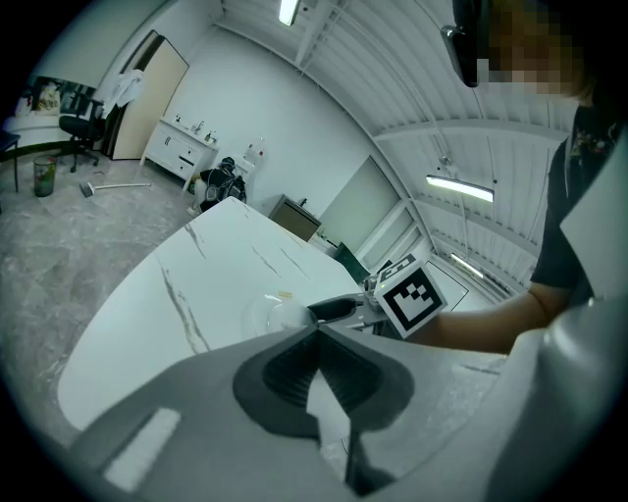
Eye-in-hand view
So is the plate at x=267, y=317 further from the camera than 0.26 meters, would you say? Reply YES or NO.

NO.

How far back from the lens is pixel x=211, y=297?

Around 0.166 meters.

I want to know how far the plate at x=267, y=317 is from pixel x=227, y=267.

Around 0.113 meters.

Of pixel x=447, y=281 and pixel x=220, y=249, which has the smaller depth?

Pixel x=220, y=249.

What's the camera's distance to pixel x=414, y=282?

Around 0.142 meters.

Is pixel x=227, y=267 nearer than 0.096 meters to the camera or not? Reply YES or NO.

NO.

